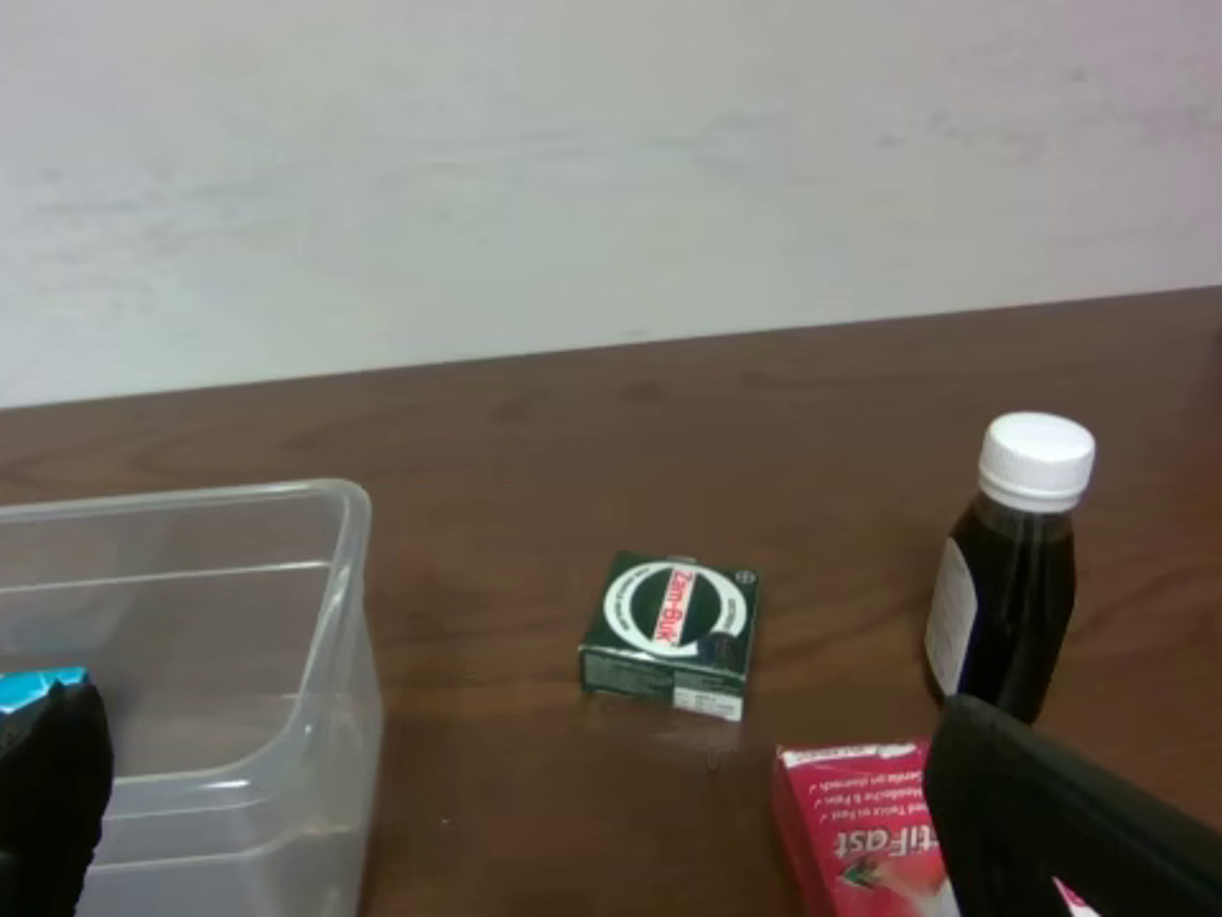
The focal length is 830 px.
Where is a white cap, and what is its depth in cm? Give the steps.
Location: (1037, 459)
Edge pixels: (1037, 413), (1037, 510)
Apparent span = 510 - 413 = 97 px
Real span: about 3.1 cm
Depth = focal length * real span / apparent span = 830 * 3.1 / 97 = 26.5 cm
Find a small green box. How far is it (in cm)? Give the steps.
Location: (668, 638)
Edge pixels: (594, 617), (749, 647)
Apparent span = sqrt((749 - 594)^2 + (647 - 617)^2) = 158 px
Real span: about 6.0 cm
Depth = focal length * real span / apparent span = 830 * 6.0 / 158 = 31.5 cm
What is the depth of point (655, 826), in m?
0.271
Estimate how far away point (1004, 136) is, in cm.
54.8
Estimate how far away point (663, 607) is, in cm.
32.8
